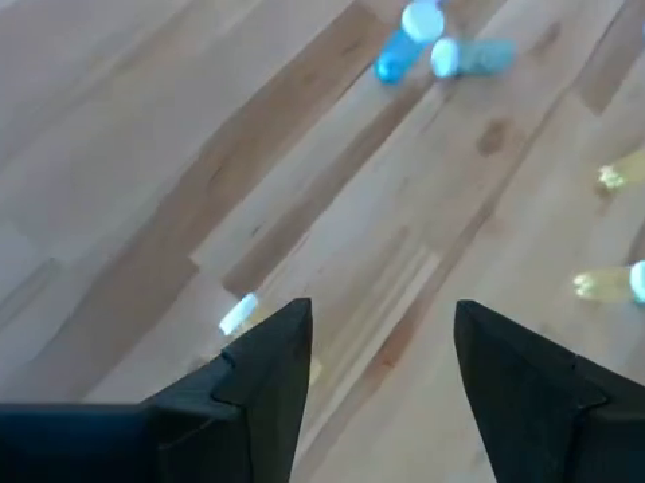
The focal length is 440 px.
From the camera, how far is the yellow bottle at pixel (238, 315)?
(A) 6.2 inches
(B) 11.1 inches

(B) 11.1 inches

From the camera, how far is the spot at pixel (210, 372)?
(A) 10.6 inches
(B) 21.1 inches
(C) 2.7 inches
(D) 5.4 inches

(C) 2.7 inches

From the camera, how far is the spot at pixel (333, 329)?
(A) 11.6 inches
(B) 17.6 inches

(A) 11.6 inches

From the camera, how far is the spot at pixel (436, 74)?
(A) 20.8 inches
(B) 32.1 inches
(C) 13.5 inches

(C) 13.5 inches

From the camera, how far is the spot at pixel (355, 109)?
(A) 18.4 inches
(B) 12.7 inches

(B) 12.7 inches

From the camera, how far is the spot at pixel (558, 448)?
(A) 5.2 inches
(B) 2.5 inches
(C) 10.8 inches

(B) 2.5 inches

